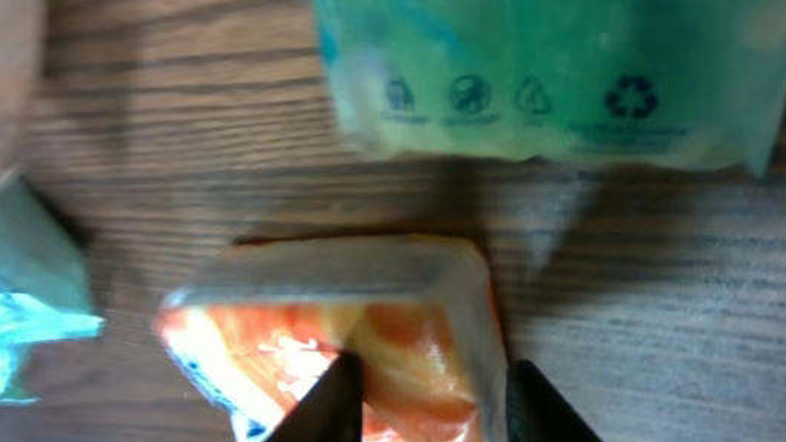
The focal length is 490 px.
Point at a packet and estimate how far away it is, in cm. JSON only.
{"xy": [381, 297], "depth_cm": 8.4}
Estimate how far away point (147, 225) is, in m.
0.137
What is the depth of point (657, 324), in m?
0.094
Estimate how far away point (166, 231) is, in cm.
13.5
